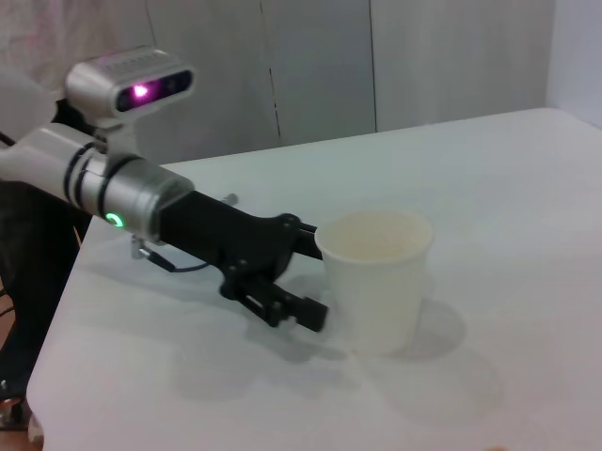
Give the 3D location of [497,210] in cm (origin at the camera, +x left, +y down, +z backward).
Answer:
(-18.4, -1.6, -55.4)

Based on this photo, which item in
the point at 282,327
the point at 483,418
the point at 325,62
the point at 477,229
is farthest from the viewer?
the point at 325,62

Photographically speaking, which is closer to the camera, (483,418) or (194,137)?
(483,418)

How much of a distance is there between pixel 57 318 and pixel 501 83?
1175 millimetres

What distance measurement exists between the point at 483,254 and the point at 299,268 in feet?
0.517

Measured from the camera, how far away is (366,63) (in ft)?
5.796

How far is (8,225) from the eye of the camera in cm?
122.4

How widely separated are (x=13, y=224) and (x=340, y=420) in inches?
43.23

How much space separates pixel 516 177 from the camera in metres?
0.616

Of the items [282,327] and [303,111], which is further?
[303,111]

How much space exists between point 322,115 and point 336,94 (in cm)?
8.2

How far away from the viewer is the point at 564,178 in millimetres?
601

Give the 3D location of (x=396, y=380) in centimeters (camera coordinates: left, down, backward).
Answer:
(-5.8, 9.9, -37.0)

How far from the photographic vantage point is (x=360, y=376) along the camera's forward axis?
37.5 centimetres

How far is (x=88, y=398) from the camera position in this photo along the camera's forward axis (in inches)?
14.85

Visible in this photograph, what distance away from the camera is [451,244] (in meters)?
0.507

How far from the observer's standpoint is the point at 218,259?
38.6 cm

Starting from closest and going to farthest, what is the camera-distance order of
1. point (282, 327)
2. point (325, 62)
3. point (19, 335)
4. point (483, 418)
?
point (483, 418) → point (282, 327) → point (19, 335) → point (325, 62)

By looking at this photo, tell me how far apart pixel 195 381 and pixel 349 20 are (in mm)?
1513

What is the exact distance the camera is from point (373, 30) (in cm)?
170.2

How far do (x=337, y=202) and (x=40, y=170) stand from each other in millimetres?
292

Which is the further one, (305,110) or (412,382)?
(305,110)

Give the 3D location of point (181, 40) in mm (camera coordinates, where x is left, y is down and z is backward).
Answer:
(383, -565, -1739)
